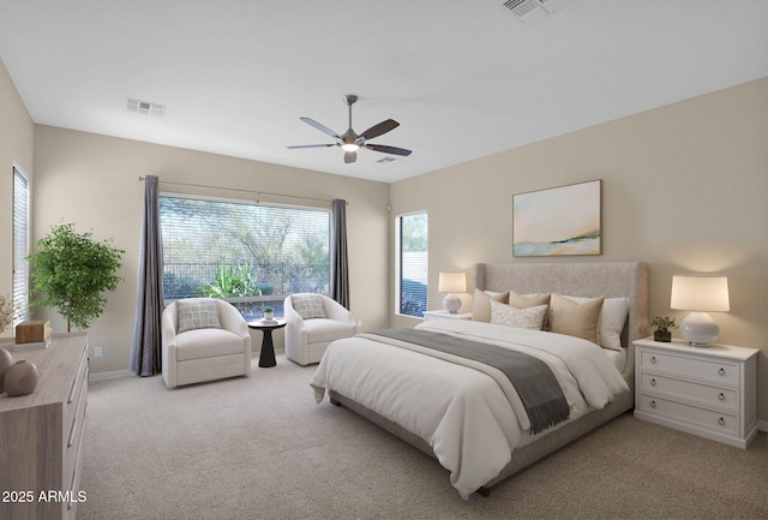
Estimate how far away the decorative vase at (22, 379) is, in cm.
159.0
